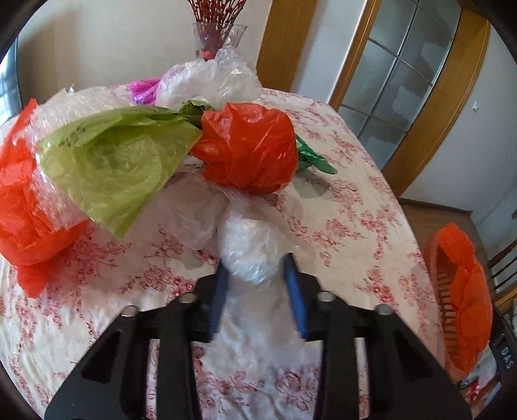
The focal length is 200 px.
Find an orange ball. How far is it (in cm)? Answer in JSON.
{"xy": [249, 149], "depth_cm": 9.0}
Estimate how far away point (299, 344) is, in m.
0.107
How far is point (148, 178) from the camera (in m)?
0.069
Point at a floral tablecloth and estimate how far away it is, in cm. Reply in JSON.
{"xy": [355, 210], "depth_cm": 19.7}
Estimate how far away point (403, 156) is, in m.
1.313
